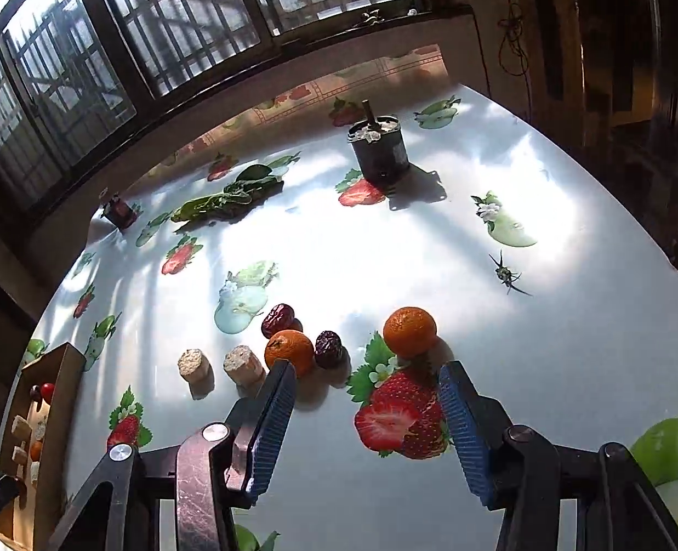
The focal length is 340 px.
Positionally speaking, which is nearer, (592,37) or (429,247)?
(429,247)

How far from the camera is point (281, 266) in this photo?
32.6cm

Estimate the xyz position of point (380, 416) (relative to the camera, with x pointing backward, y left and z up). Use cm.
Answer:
(-19.0, -2.4, -8.6)

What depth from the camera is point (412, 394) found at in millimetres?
192

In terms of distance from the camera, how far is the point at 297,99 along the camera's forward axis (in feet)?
1.850

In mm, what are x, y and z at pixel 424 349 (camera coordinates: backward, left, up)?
(-199, -52, -46)

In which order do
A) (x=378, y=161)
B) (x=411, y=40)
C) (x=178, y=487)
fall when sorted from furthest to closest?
(x=411, y=40) → (x=378, y=161) → (x=178, y=487)

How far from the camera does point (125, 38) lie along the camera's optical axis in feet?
3.132

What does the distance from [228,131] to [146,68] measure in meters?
0.993

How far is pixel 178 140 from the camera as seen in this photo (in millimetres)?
1185

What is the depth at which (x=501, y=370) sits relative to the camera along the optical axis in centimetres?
17.9

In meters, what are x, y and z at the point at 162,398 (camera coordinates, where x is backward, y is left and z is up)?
(-0.263, 0.163, -0.110)

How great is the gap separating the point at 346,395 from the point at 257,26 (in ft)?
4.455

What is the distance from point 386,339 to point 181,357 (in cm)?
18.1

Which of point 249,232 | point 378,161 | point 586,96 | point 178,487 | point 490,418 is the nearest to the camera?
point 178,487

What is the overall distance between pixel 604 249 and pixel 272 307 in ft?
0.876

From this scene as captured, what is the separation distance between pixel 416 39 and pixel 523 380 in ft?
4.049

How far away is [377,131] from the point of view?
0.345m

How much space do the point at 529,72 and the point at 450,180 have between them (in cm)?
119.1

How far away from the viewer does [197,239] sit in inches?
17.24

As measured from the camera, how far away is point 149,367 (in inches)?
11.65

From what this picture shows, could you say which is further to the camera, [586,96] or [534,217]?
[586,96]

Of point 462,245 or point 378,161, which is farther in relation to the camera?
point 378,161
